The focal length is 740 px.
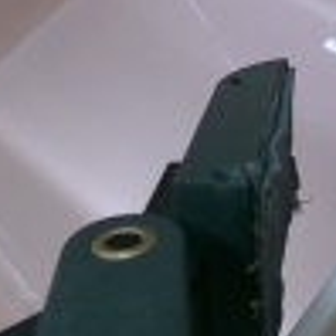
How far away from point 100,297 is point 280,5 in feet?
0.704

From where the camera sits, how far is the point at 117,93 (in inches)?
10.77

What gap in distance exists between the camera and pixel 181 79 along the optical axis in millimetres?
266

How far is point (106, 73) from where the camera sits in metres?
0.280

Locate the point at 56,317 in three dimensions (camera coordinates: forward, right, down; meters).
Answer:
(0.066, -0.008, 0.012)

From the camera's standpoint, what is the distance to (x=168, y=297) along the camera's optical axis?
0.066 meters

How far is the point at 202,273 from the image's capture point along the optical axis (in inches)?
3.03

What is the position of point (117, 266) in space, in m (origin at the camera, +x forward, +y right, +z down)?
(0.071, -0.004, 0.009)

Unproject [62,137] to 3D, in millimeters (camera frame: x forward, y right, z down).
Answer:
(273, -35, -11)

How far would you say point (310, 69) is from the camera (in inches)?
9.74

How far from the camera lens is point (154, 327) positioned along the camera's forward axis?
0.063m

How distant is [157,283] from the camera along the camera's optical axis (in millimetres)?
68

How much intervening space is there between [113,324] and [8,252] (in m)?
0.200

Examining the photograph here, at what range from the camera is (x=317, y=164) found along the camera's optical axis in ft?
0.754
